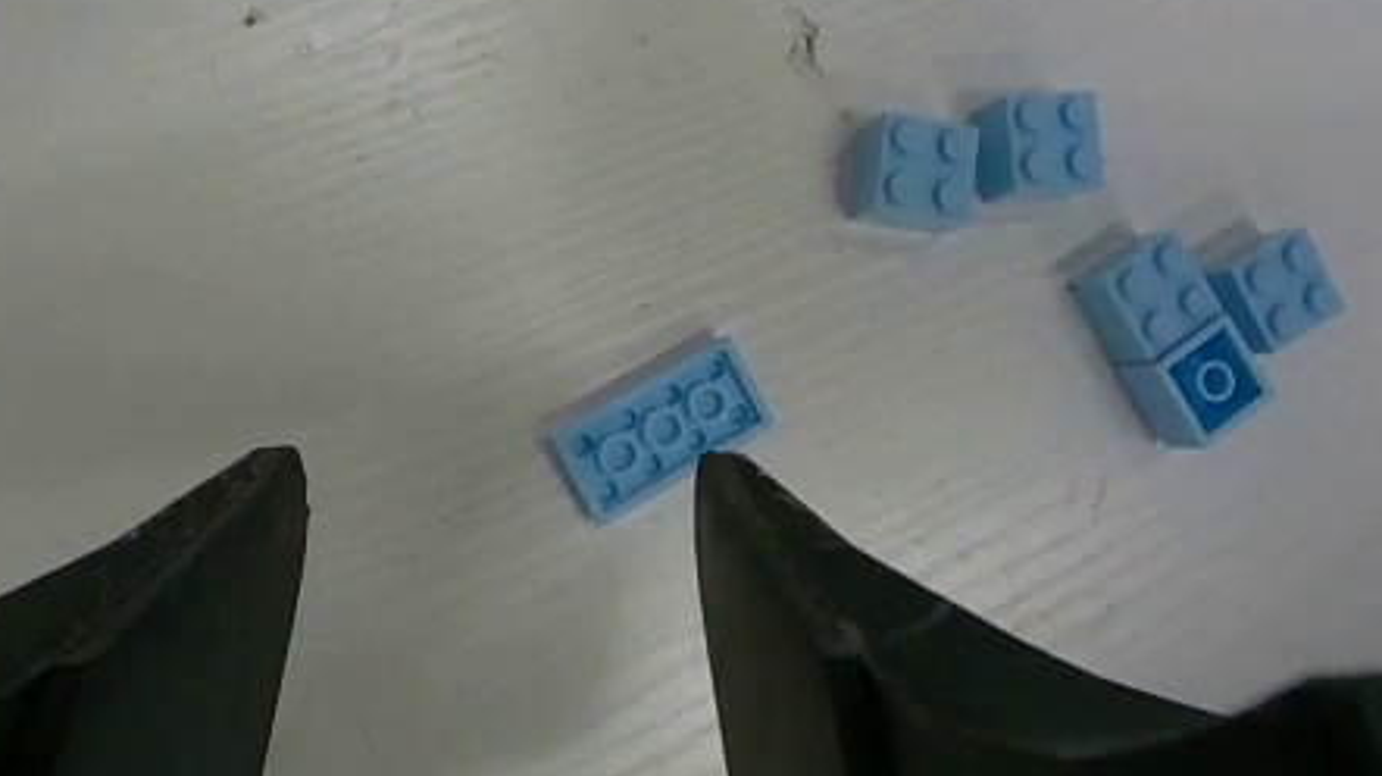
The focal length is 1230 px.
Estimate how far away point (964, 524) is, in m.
0.20
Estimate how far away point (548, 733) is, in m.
0.18
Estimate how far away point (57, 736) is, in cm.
7.4
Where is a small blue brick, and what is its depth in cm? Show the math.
Pixel: (1277, 289)
Edges: (1252, 246), (1302, 336)
Apparent span = √((1302 − 1252)² + (336 − 246)²) = 103 px
True span ≈ 1.7 cm
Depth = focal length × true span / apparent span = 1230 × 1.7 / 103 = 20.3 cm
